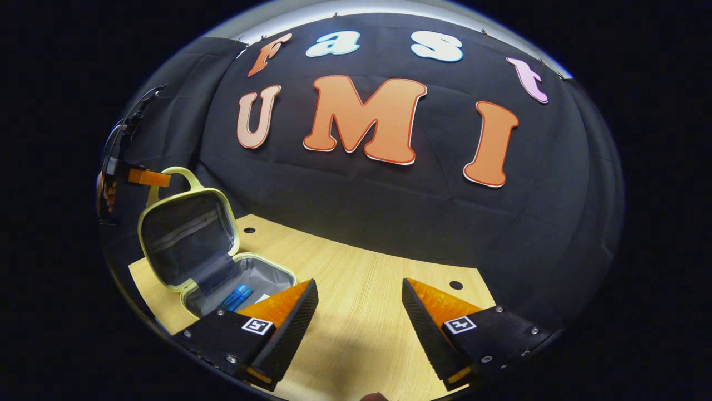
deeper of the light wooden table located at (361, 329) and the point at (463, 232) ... the point at (463, 232)
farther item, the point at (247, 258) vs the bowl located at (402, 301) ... no bowl in this image
